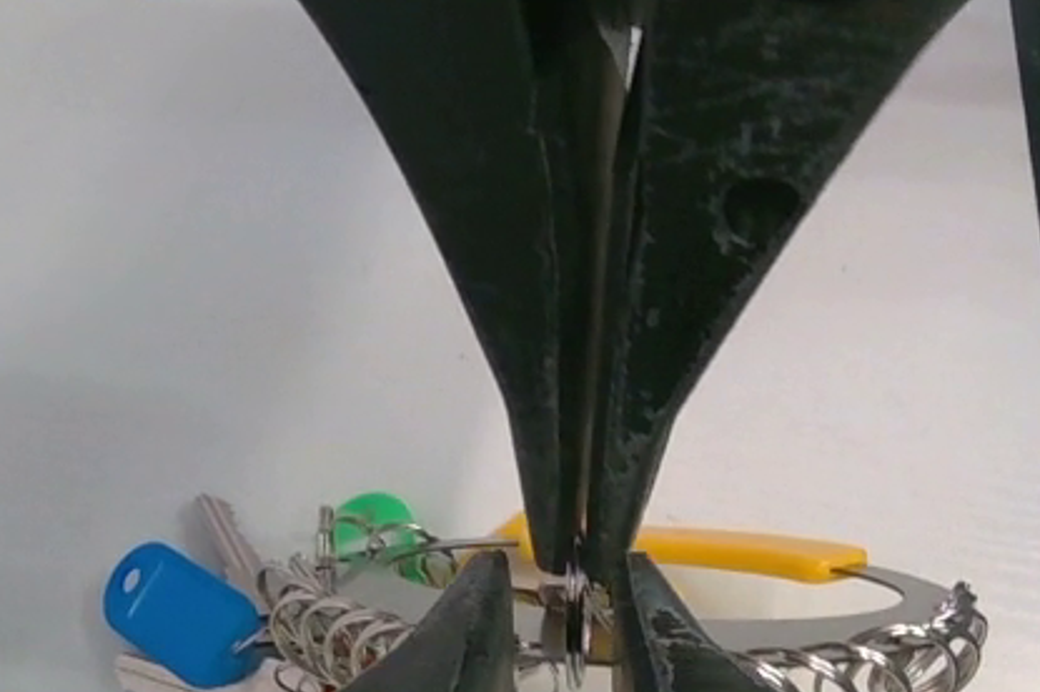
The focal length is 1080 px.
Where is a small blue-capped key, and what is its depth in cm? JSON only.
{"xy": [179, 613], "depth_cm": 23.3}
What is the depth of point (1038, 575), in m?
0.26
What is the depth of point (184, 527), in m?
0.26
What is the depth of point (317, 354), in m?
0.30
